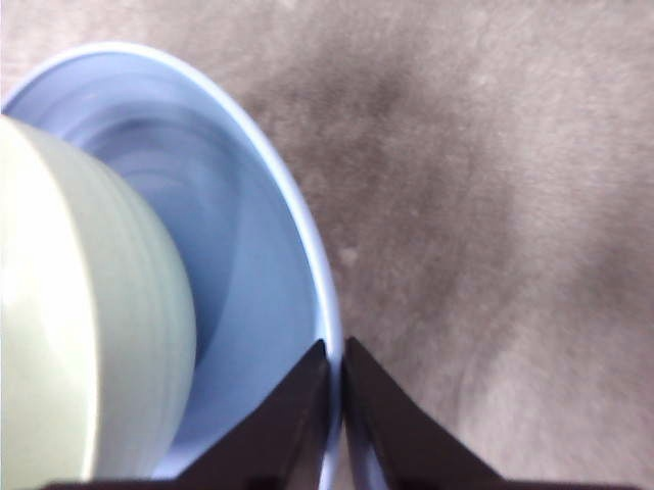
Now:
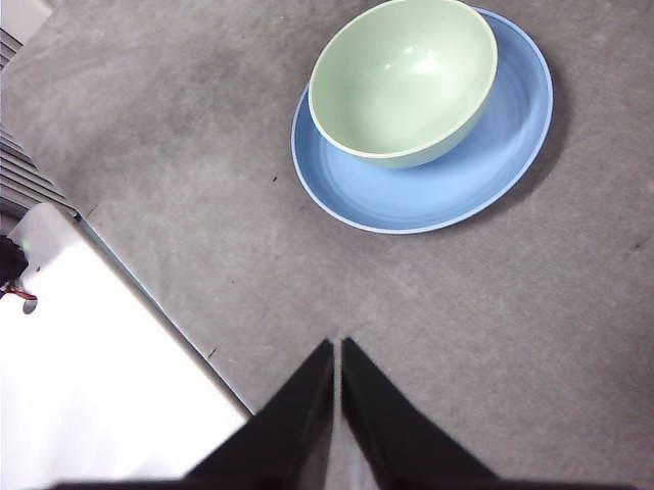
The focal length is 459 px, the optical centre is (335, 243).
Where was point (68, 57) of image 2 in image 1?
out of view
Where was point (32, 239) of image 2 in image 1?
out of view
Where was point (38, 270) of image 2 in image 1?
out of view
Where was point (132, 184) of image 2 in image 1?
out of view
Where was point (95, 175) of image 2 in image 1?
out of view
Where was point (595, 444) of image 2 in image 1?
out of view
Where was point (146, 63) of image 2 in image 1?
out of view
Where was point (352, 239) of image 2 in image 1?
out of view
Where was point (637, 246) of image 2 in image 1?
out of view
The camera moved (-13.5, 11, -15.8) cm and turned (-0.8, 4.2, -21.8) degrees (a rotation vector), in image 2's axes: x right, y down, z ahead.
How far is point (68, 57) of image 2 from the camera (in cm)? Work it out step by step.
Same point in image 1: out of view, so can't triangulate
Depth ~ 58.8 cm
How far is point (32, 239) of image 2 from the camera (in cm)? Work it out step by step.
Same point in image 1: out of view, so can't triangulate
Depth ~ 49.3 cm
